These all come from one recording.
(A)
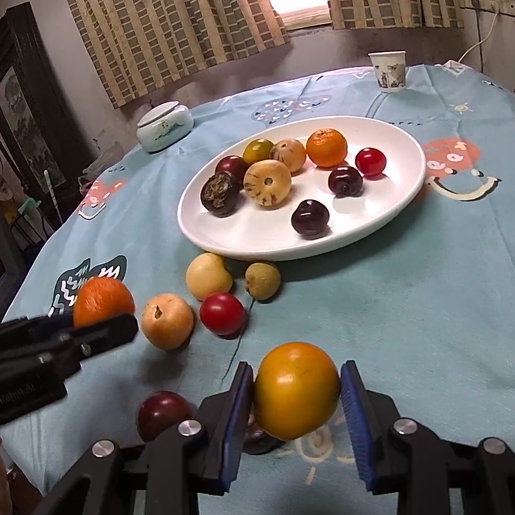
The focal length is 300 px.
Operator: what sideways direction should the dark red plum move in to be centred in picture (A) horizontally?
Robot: right
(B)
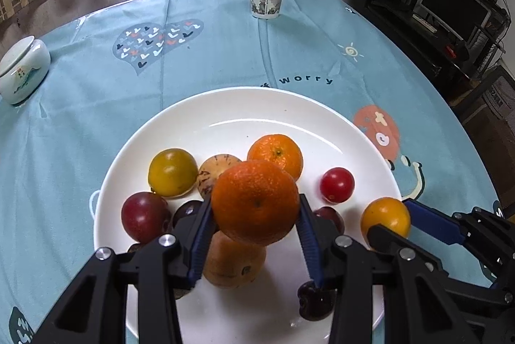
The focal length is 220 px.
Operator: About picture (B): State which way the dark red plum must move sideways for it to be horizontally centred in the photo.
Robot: right
